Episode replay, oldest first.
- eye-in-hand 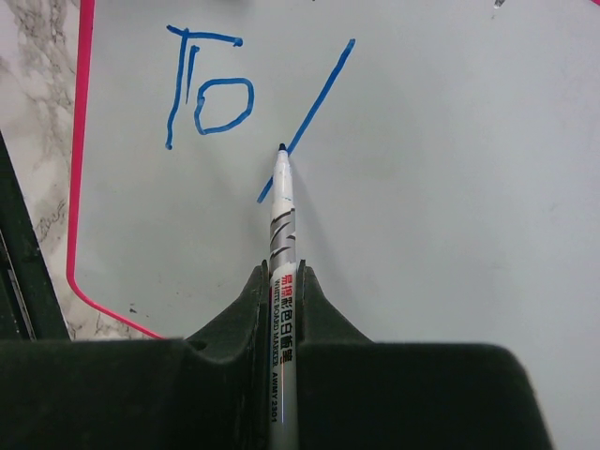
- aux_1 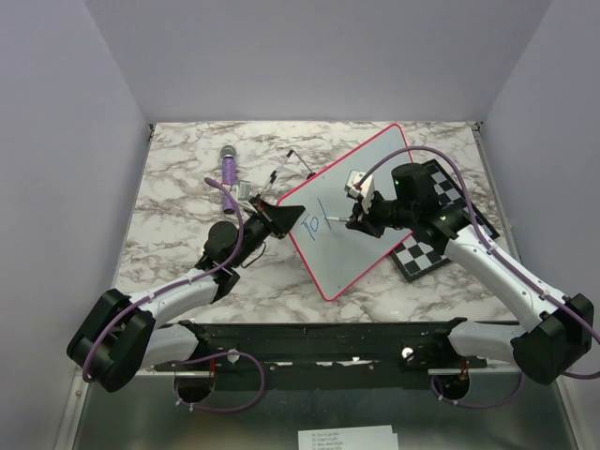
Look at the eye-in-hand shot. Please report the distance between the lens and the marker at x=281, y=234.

Looks like 14 cm.

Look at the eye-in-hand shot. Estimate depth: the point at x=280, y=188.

15 cm, roughly.

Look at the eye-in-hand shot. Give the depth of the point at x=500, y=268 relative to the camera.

The depth is 18 cm.

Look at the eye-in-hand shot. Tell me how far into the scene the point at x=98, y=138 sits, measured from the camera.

It's roughly 18 cm from the lens.

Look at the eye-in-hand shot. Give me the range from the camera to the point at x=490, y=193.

I'd say 15 cm.

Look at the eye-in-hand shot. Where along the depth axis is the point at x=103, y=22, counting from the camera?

Close to 15 cm.

